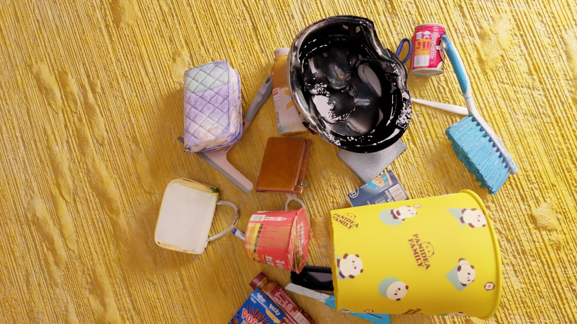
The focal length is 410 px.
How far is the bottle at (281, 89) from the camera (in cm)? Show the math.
Opposite edges: (276, 49), (294, 134)
Physical span: about 19.1 cm
Span in pixels = sqrt((294 - 276)^2 + (134 - 49)^2) = 87 px
Depth = focal length * physical span / span in pixels = 410 * 19.1 / 87 = 90.0 cm
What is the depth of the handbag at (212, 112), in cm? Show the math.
Opposite edges: (213, 61), (212, 151)
Physical span: about 19.9 cm
Span in pixels = sqrt((213 - 212)^2 + (151 - 61)^2) = 90 px
Depth = focal length * physical span / span in pixels = 410 * 19.9 / 90 = 90.7 cm
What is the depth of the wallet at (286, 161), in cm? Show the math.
Opposite edges: (283, 136), (283, 193)
Physical span: about 12.3 cm
Span in pixels = 193 - 136 = 57 px
Depth = focal length * physical span / span in pixels = 410 * 12.3 / 57 = 88.5 cm
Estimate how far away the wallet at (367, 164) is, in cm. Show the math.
Opposite edges: (358, 177), (400, 139)
Physical span: about 12.2 cm
Span in pixels = sqrt((400 - 358)^2 + (177 - 139)^2) = 57 px
Depth = focal length * physical span / span in pixels = 410 * 12.2 / 57 = 87.8 cm
